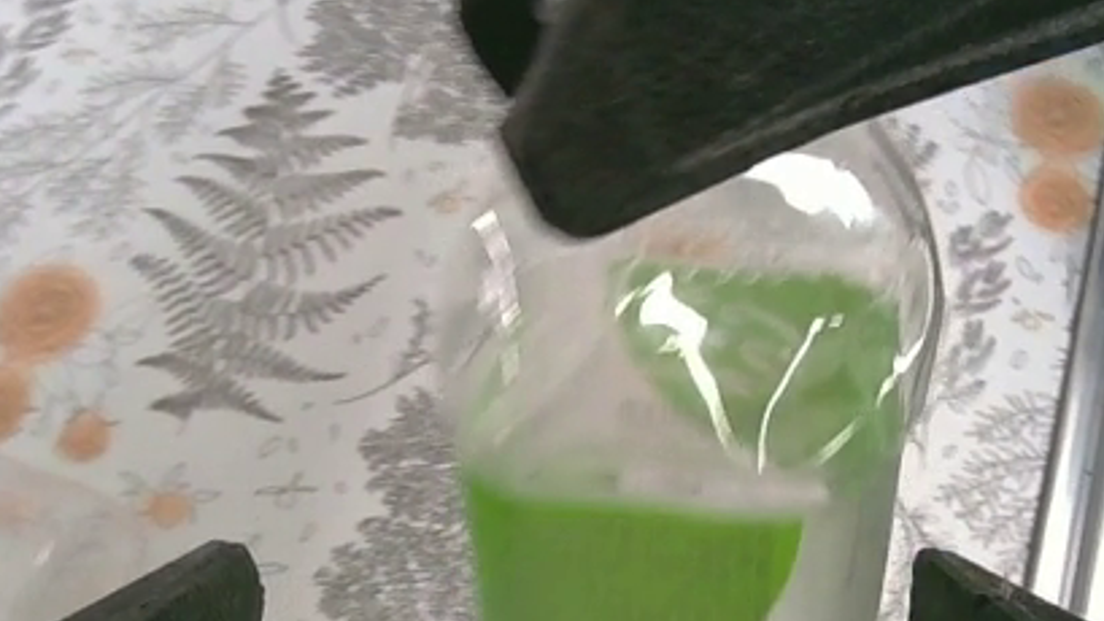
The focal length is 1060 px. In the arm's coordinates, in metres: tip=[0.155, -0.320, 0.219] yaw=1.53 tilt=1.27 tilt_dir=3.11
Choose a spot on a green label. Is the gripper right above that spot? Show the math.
Green label: pixel (676, 568)
Going straight down, the gripper lands at: (579, 567)
Offset right in the image ≈ 0.012 m
Offset up in the image ≈ -0.006 m
Image right, in the arm's axes = (cos(yaw), sin(yaw)) = (cos(1.53), sin(1.53)) = (0.041, 0.999)
Image up, in the arm's axes = (-sin(yaw), cos(yaw)) = (-0.999, 0.041)
Move = offset right × image right + offset up × image up = 0.012 × (0.041, 0.999) + (-0.006) × (-0.999, 0.041) = (0.006, 0.012) m
New position = tip + move = (0.155, -0.320) + (0.006, 0.012) = (0.161, -0.308) m
Distance to move = √(0.006² + 0.012²) = 0.013 m
Lined up (within 0.02 m)? 0.013 < 0.02, so yes
